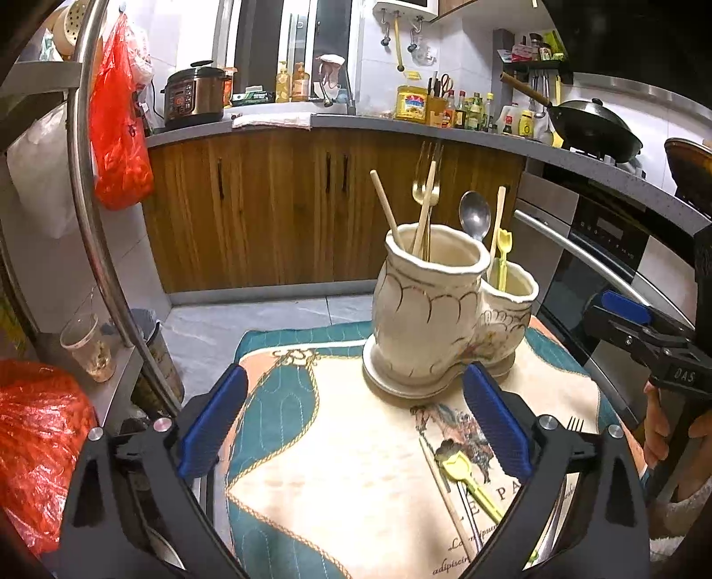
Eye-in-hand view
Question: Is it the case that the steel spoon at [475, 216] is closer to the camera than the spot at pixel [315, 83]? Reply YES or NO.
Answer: YES

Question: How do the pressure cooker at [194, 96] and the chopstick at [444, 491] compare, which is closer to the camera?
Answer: Looks like the chopstick.

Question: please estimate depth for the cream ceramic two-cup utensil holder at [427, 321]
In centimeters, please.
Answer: Roughly 19.5 centimeters from the viewpoint.

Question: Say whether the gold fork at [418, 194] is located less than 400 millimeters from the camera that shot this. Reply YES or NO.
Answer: YES

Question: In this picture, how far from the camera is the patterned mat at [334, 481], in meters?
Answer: I'd say 0.184 meters.

